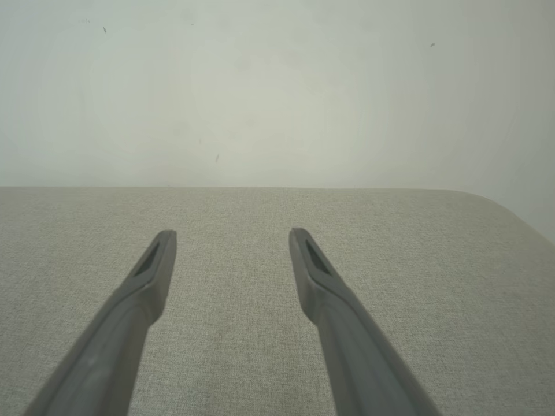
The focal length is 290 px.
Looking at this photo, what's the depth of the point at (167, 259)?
9.3cm.
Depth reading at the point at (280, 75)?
53.9cm.
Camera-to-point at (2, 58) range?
50.9cm.
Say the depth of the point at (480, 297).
27.1cm.
